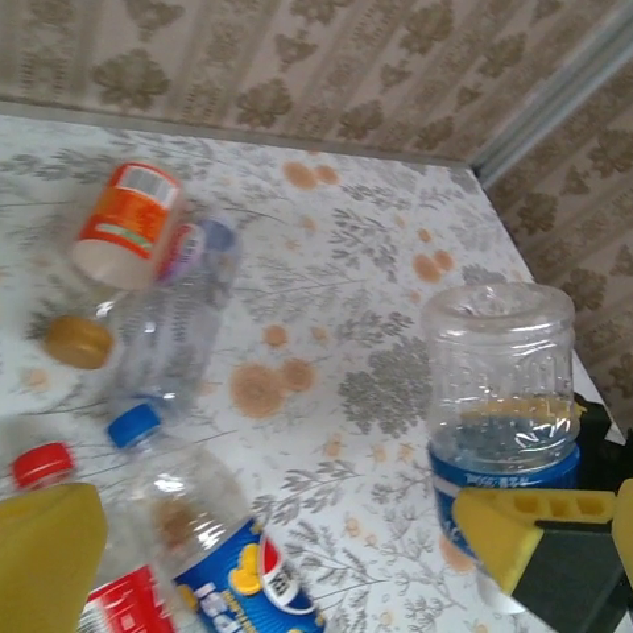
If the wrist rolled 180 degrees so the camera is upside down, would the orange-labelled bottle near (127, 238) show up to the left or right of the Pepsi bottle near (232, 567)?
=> right
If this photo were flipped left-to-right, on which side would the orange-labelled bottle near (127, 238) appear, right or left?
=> right
